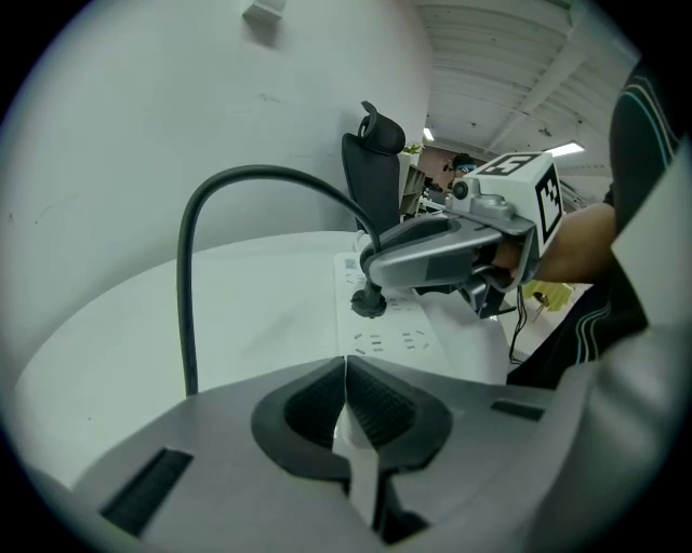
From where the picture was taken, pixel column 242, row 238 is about 399 millimeters away.
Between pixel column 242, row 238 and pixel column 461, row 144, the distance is 5438 millimeters.
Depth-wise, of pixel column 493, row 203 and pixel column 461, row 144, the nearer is pixel column 493, row 203.
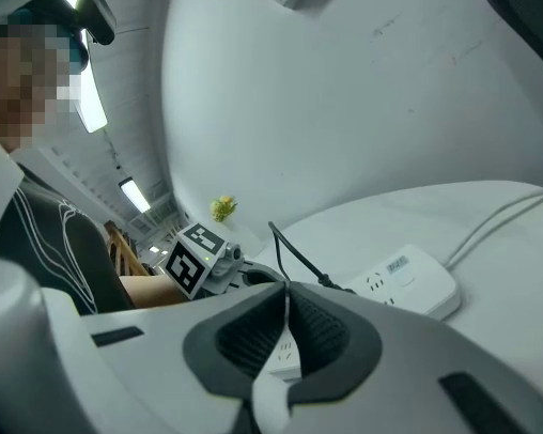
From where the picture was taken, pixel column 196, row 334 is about 51 millimeters away.
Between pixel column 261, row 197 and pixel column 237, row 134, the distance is 375 millimeters.
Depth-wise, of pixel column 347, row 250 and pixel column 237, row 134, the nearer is pixel column 347, row 250.
